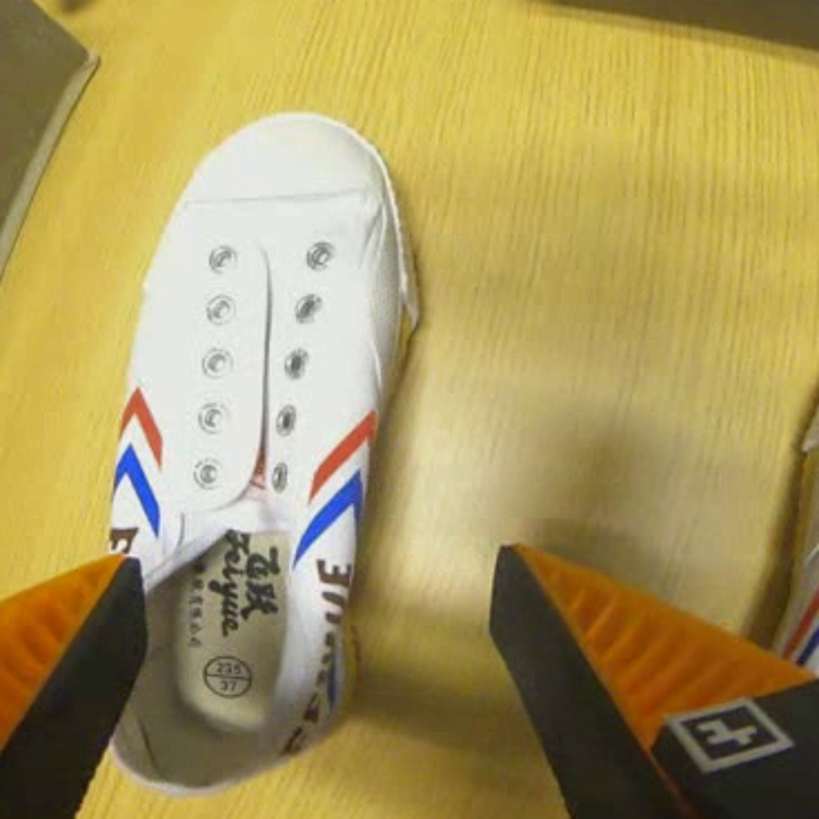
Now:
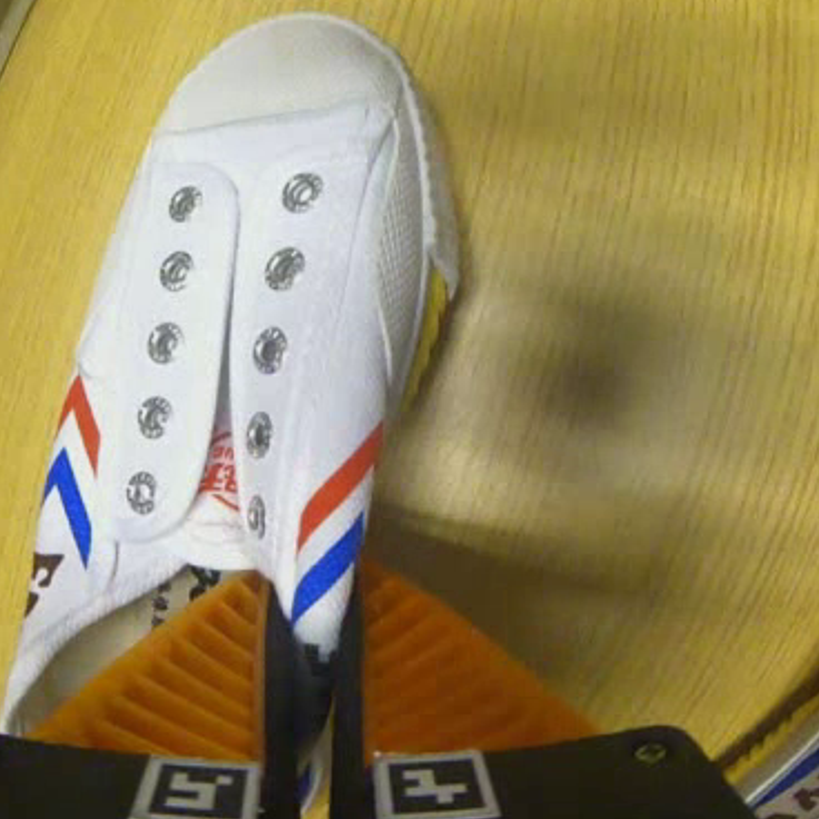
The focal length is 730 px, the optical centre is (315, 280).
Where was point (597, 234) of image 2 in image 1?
[509, 301]
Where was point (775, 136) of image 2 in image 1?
[657, 213]
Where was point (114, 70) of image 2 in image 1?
[131, 182]
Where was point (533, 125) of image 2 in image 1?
[457, 218]
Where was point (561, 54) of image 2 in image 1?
[480, 160]
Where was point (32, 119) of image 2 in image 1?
[63, 221]
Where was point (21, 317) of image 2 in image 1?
[53, 381]
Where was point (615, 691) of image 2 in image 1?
hidden
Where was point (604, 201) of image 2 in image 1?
[514, 275]
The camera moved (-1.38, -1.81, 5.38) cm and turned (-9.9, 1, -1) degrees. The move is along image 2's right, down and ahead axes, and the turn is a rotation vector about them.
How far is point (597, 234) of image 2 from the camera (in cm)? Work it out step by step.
Match in image 1: (509, 301)
Lens distortion: too large to triangulate
Depth ≈ 18.2 cm
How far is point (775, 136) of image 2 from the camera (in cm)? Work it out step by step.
Match in image 1: (657, 213)
Lens distortion: too large to triangulate
Depth ≈ 17.0 cm
